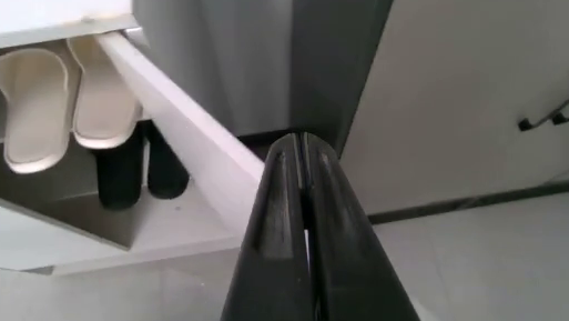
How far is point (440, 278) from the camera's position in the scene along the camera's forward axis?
0.995 metres

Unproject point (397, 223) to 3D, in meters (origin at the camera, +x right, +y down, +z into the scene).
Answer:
(0.322, 0.181, 1.043)

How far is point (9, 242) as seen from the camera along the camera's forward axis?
649 millimetres

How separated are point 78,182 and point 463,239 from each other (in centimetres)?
98.8

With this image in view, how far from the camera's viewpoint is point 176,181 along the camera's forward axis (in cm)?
68.6

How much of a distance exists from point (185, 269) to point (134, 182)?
0.432 m

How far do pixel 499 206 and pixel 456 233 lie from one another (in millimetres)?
156

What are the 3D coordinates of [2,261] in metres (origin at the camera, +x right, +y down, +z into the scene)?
(-0.605, 0.217, 0.755)

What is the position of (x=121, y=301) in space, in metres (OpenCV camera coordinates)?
(-0.457, 0.395, 0.994)

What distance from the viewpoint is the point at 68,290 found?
994 millimetres

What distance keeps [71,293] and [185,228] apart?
0.425 meters

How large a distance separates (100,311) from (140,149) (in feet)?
1.873

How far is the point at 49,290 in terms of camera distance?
992 millimetres

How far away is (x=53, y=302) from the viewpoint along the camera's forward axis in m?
0.985

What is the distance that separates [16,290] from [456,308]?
121.3 cm

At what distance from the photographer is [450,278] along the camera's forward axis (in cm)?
99.5

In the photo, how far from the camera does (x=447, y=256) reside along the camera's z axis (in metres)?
1.016

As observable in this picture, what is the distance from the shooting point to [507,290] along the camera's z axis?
98.7 cm
